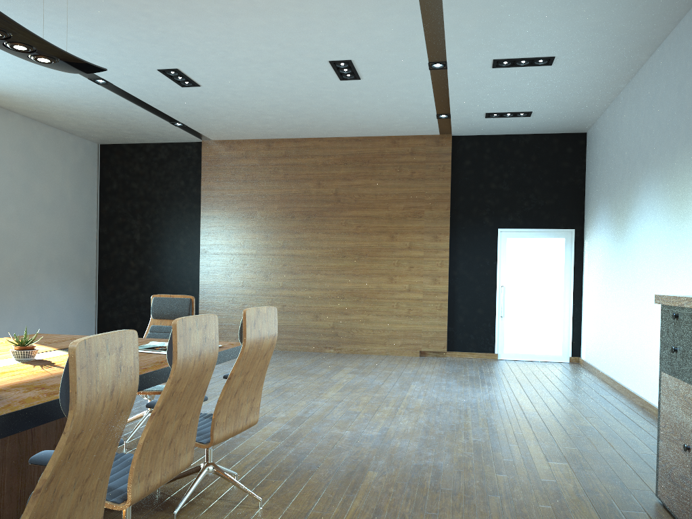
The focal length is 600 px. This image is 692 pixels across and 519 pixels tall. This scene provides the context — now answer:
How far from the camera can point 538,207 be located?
9.76m

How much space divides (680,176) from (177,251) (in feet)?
27.2

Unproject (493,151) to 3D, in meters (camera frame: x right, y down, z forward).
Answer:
(2.44, -2.25, 9.89)

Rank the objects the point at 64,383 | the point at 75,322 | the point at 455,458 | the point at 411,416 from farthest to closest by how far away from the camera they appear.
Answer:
the point at 75,322
the point at 411,416
the point at 455,458
the point at 64,383

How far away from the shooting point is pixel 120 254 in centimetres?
1120

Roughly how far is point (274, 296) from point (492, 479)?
23.2 ft

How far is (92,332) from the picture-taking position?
1123cm

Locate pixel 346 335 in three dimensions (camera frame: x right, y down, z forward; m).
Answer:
(0.01, 0.83, 10.29)

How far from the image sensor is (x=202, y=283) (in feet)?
35.4

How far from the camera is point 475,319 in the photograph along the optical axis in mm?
9975

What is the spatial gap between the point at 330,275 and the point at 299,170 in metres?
1.91

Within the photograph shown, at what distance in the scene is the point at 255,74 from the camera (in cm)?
719

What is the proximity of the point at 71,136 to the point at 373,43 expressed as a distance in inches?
263

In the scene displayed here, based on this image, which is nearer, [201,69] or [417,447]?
[417,447]

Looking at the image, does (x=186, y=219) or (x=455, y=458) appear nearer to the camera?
(x=455, y=458)

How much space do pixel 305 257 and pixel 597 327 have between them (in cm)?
482

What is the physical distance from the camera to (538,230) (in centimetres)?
975

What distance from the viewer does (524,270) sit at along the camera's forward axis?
9840 millimetres

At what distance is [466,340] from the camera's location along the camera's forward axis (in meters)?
10.0

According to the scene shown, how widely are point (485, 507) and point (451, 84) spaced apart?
5492 millimetres

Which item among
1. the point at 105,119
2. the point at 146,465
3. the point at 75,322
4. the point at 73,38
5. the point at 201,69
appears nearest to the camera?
the point at 146,465

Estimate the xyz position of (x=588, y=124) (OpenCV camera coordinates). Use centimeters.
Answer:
(368, -248, 909)

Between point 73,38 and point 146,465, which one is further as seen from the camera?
point 73,38
